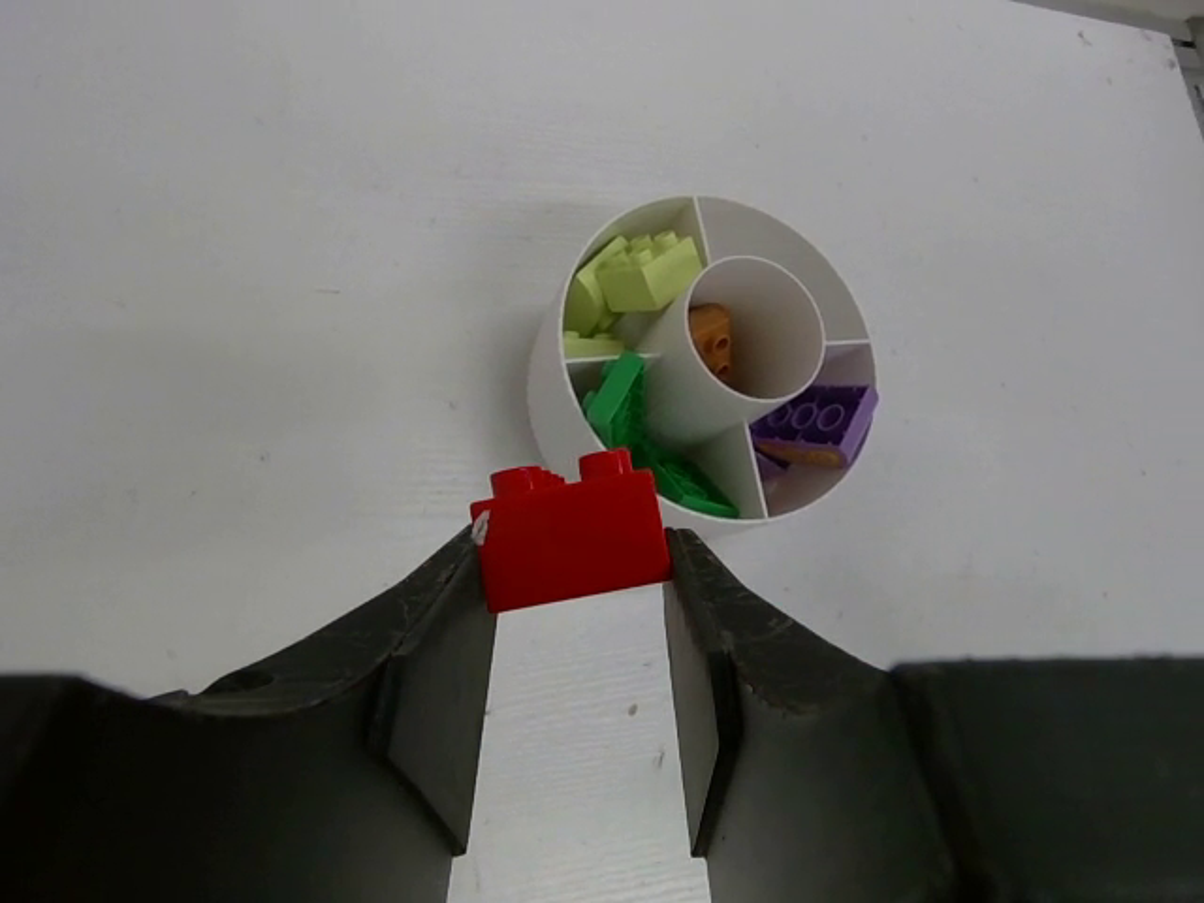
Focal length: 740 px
**Question:** Would a left-to-right scan of this photo reach the red lego at (x=557, y=540) before the purple brick at (x=821, y=427)?
**Answer:** yes

**Question:** Towing the red lego at (x=557, y=540) and the purple brick at (x=821, y=427) away from the lens together, is the purple brick at (x=821, y=427) the trailing one?
**Answer:** no

**Question:** If the photo were rotated 180 degrees, would the red lego at (x=557, y=540) be to the left or right of the purple brick at (x=821, y=427)?
**Answer:** right

**Question:** If this scene were split into depth-ordered layers for compositing, would the layer for the orange-brown brick at (x=708, y=318) sit above the layer for the red lego at (x=557, y=540)?
**Answer:** no

**Question:** If you scatter-plot the objects' pixel coordinates on matplotlib's default y-up axes without inverting them, which of the orange-brown brick at (x=708, y=318) or the red lego at (x=557, y=540) is plotted higher?
**Answer:** the red lego

**Question:** If y counts upward from the bottom of the image, does min(y of the red lego at (x=557, y=540), y of the orange-brown brick at (x=708, y=318)) equal the y of the red lego at (x=557, y=540)?
**Answer:** yes

